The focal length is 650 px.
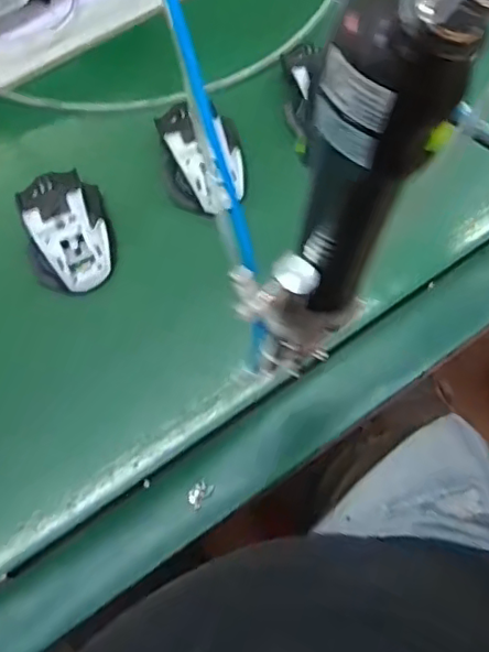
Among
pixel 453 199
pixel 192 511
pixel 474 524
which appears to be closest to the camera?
pixel 192 511

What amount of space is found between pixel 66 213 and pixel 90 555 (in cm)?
26.4

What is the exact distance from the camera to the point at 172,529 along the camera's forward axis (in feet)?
1.591

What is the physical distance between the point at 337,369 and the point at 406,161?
32.5 centimetres

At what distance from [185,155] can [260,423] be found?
23.7 cm

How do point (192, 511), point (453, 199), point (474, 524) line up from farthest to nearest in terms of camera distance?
point (453, 199) > point (474, 524) > point (192, 511)

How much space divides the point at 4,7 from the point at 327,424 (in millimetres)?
510

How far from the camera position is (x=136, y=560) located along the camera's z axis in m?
0.477

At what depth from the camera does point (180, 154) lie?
1.855 feet

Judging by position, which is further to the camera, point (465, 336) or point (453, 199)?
point (453, 199)

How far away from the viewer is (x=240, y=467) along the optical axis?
0.499 metres

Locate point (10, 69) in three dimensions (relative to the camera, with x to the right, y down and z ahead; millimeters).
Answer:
(-245, -269, 647)

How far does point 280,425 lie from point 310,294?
0.758ft

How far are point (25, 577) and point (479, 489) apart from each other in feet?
1.241

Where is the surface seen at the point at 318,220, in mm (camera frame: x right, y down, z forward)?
(30, -44, 262)

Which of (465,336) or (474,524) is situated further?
(474,524)

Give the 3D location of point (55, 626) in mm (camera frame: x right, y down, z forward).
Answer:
(-125, 193, 463)

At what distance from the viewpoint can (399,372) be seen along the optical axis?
51.8 centimetres

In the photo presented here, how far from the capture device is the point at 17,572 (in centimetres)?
49.0

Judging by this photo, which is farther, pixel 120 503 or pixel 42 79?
pixel 42 79

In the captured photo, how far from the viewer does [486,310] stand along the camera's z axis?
0.535 meters

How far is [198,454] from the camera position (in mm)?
513

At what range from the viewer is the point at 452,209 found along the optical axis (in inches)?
35.83
